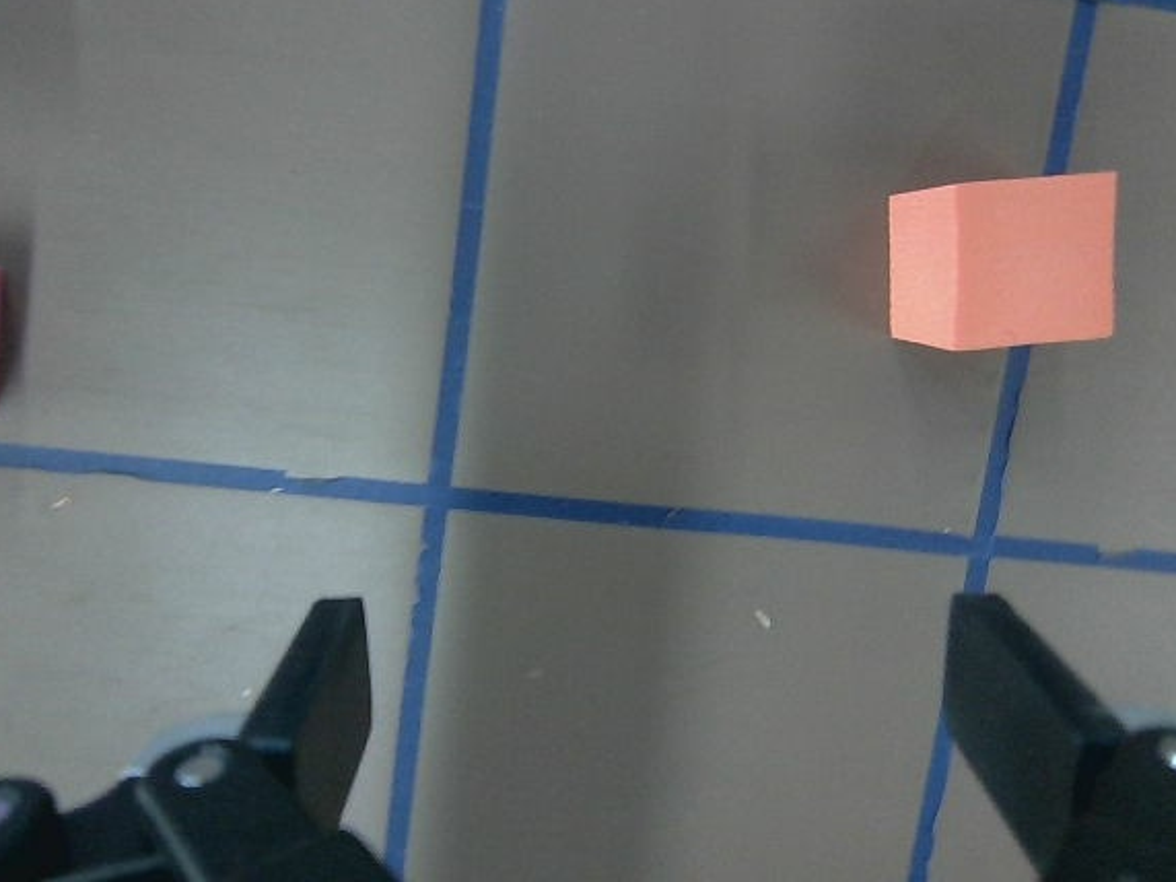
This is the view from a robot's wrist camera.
Operator: Looking at the picture, what's the actual width of the block at pixel (995,262)?
Robot: about 81 mm
Operator: How far off is the block at pixel (995,262) from whoever took this picture?
Robot: about 347 mm
